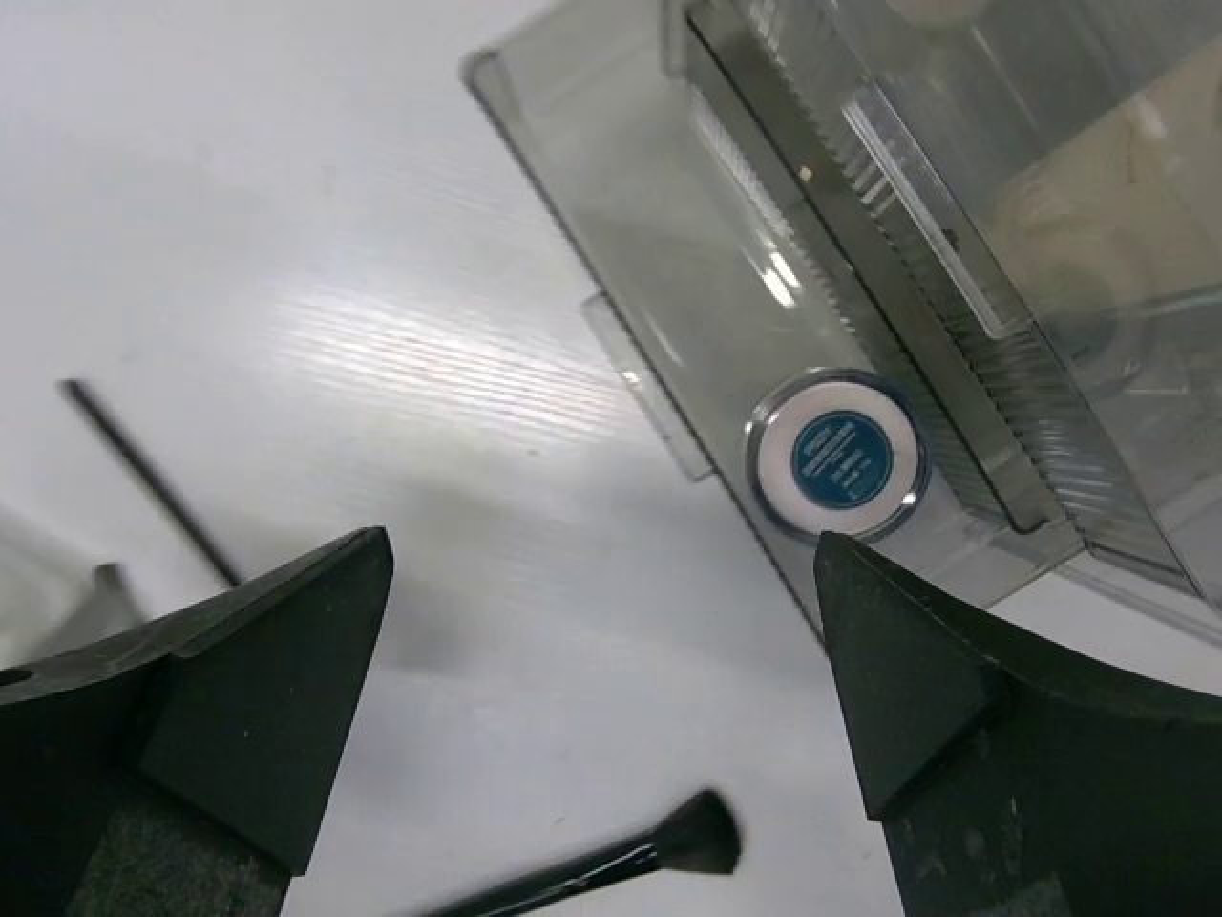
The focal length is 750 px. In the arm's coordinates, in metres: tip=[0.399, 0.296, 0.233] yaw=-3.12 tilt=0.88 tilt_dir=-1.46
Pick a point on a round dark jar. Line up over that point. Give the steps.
Round dark jar: pixel (835, 453)
Spot straight below the gripper: (666, 496)
Error right in the picture ≈ 0.064 m
Error up in the picture ≈ 0.020 m
Picture right, in the arm's axes = (cos(yaw), sin(yaw)) = (cos(-3.12), sin(-3.12)) = (-1.000, -0.022)
Picture up, in the arm's axes = (-sin(yaw), cos(yaw)) = (0.022, -1.000)
Move = error right × picture right + error up × picture up = 0.064 × (-1.000, -0.022) + 0.020 × (0.022, -1.000) = (-0.064, -0.021) m
Target = tip + move = (0.399, 0.296) + (-0.064, -0.021) = (0.335, 0.275) m
Length of the move = √((-0.064)² + (-0.021)²) = 0.067 m
Lined up before the move (within 0.02 m)? 0.067 ≥ 0.02, so no
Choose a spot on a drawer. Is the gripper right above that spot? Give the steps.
Drawer: pixel (631, 249)
Spot straight below the gripper: (666, 496)
Error right in the picture ≈ -0.016 m
Error up in the picture ≈ 0.113 m
Picture right, in the arm's axes = (cos(yaw), sin(yaw)) = (cos(-3.12), sin(-3.12)) = (-1.000, -0.022)
Picture up, in the arm's axes = (-sin(yaw), cos(yaw)) = (0.022, -1.000)
Move = error right × picture right + error up × picture up = -0.016 × (-1.000, -0.022) + 0.113 × (0.022, -1.000) = (0.018, -0.113) m
Target = tip + move = (0.399, 0.296) + (0.018, -0.113) = (0.417, 0.183) m
Length of the move = √(0.018² + (-0.113)²) = 0.114 m
Lined up (within 0.02 m)? 0.114 ≥ 0.02, so no
